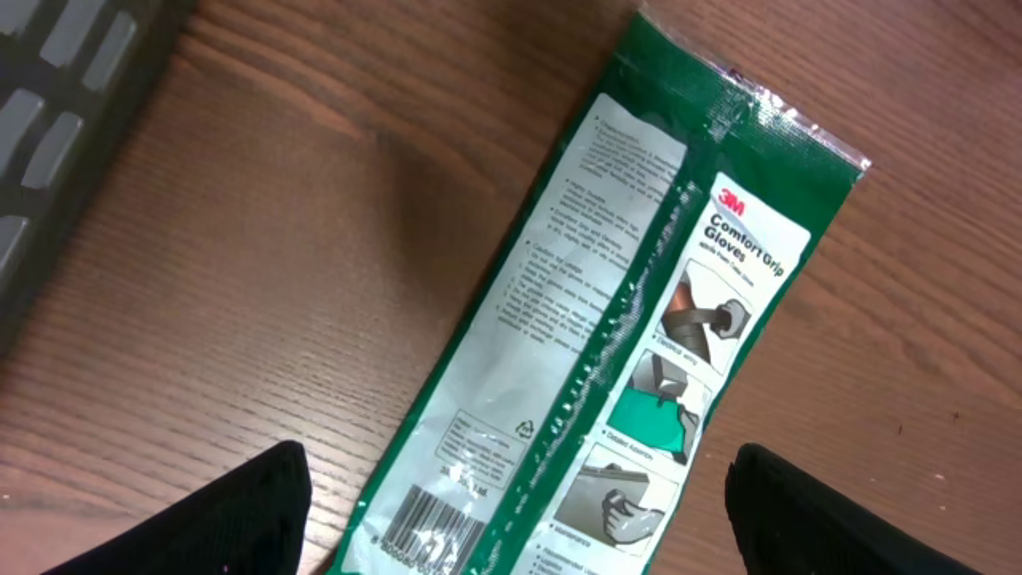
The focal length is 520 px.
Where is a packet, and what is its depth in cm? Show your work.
Position in the image: (693, 186)
Edges: (480, 290), (709, 417)
Span in pixels = sqrt((709 - 480)^2 + (417 - 290)^2) = 262 px
Actual span: about 12.4 cm
Depth = focal length * actual span / span in pixels = 520 * 12.4 / 262 = 24.6 cm
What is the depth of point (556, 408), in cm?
22.7
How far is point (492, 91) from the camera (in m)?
0.241
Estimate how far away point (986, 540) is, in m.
0.297
